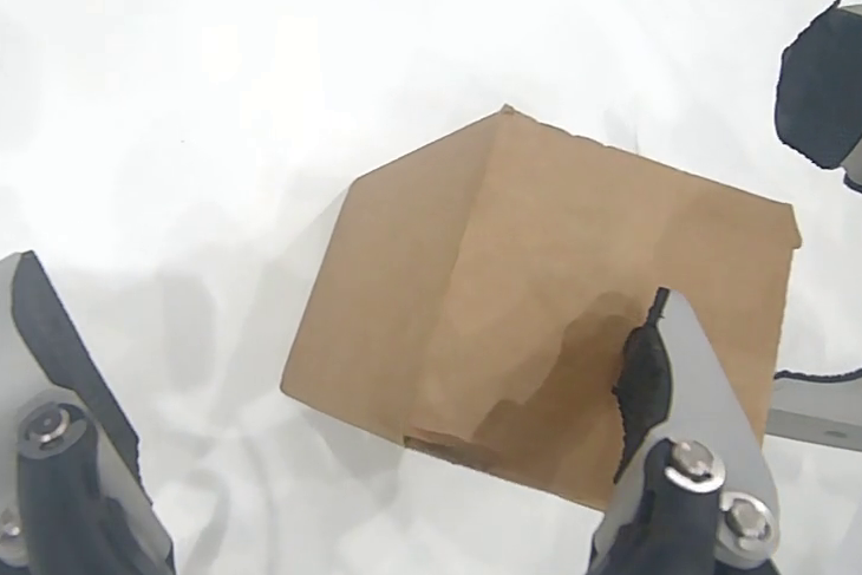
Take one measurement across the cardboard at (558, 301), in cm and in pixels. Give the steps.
Physical size ≈ 8.0 cm
Edges: (498, 475), (612, 147)
Size in the image = √((612 - 498)² + (475 - 147)²) = 347 px
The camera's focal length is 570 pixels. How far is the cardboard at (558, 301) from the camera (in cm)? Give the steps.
Depth = focal length · physical size / size in the image = 570 · 8.0 / 347 = 13.1 cm
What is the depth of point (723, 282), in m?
0.125
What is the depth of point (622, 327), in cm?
12.4
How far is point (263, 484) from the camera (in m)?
0.180
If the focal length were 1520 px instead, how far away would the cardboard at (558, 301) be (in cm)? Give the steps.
Depth = focal length · physical size / size in the image = 1520 · 8.0 / 347 = 35.0 cm
